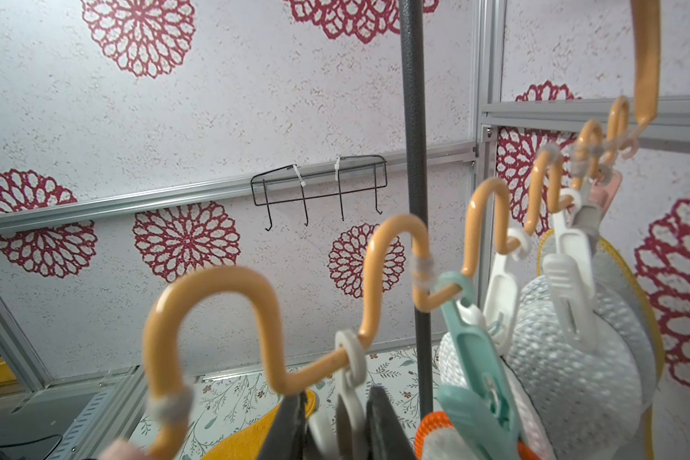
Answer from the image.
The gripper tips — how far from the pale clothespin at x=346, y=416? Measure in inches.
0.5 inches.
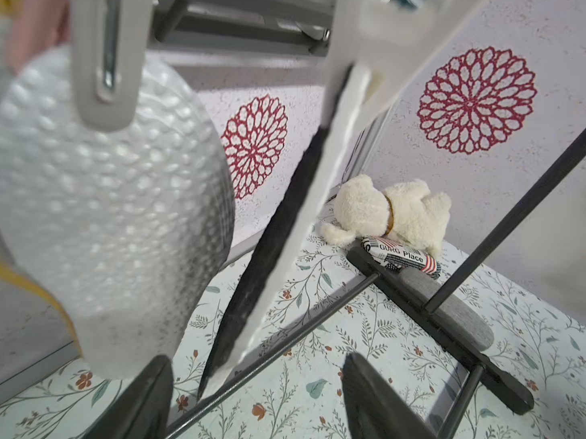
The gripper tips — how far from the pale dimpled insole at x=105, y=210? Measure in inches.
2.8 inches.
